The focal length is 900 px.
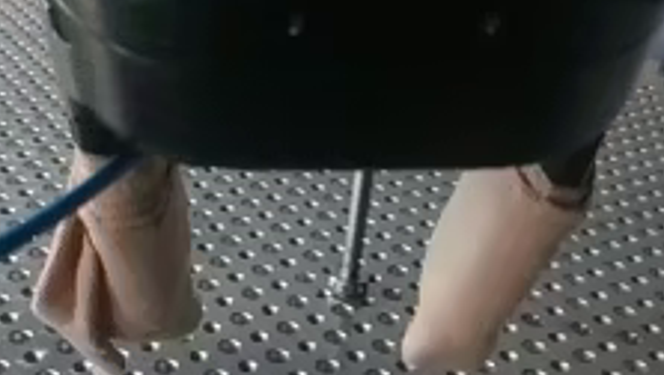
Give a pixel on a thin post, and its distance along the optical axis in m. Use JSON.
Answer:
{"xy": [352, 233], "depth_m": 0.388}

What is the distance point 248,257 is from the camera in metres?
0.421

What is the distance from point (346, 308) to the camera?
1.281 ft

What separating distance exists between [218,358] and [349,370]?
5.2 cm

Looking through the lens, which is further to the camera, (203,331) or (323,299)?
(323,299)

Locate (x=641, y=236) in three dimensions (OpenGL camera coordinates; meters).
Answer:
(0.156, -0.026, -0.474)

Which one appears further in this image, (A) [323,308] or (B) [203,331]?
(A) [323,308]

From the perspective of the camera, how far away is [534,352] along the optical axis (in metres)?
0.374

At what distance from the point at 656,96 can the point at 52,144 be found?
0.420 metres

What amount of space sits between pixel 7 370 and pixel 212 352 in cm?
7.8

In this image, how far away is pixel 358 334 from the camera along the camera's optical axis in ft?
1.220

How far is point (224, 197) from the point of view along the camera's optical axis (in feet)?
1.529

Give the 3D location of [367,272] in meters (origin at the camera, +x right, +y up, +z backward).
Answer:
(0.016, -0.039, -0.417)

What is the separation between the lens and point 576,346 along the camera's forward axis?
381 mm

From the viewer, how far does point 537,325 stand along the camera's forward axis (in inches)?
15.46

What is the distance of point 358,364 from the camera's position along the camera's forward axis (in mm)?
354

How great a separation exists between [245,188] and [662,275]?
8.22 inches
